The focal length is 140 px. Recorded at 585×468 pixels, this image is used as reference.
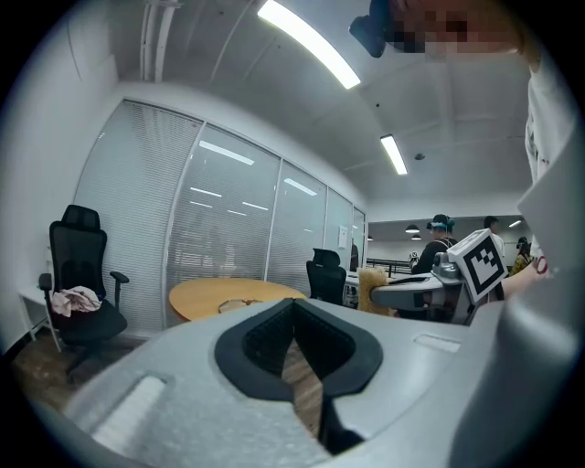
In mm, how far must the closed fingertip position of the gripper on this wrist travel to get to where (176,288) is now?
1078

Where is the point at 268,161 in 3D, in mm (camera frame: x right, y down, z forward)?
(-342, -995, 1799)

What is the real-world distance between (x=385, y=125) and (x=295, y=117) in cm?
177.8

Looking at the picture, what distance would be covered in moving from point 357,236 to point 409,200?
1.954 m

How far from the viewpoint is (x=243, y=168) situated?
1570 mm

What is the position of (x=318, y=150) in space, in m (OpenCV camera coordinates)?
(0.537, -1.695, 2.589)

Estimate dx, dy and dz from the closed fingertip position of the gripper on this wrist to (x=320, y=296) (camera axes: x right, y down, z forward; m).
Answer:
(0.294, 0.653, 1.296)

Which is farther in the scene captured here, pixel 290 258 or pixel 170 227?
pixel 290 258

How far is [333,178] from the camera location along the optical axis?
287.7 centimetres

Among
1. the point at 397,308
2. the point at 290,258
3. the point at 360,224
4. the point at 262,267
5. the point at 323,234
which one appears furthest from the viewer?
the point at 360,224

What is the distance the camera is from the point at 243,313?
8.1 centimetres

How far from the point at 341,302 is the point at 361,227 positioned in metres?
3.058

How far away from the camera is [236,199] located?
1.511 m

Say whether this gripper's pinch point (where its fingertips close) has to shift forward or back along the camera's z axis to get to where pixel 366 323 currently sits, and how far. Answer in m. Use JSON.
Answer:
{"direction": "back", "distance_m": 0.045}

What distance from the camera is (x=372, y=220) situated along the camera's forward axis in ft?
13.199

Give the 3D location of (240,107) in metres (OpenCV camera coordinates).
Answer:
(-0.737, -1.778, 1.494)

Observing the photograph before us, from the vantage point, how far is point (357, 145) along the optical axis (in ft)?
8.756

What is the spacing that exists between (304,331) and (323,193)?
2673 mm

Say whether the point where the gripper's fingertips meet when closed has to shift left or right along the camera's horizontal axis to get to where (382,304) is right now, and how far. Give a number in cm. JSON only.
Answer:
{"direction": "right", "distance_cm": 12.7}

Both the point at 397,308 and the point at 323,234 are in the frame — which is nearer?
the point at 397,308

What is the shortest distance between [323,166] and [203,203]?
2327mm

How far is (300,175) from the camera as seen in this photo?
2.191 m

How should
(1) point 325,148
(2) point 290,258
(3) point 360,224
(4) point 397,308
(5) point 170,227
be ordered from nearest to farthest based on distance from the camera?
(4) point 397,308 → (5) point 170,227 → (2) point 290,258 → (1) point 325,148 → (3) point 360,224

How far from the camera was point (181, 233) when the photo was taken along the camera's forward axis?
113.6 centimetres

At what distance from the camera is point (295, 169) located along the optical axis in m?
2.131

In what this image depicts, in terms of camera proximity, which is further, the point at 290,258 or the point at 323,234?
the point at 323,234

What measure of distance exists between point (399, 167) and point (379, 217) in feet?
6.169
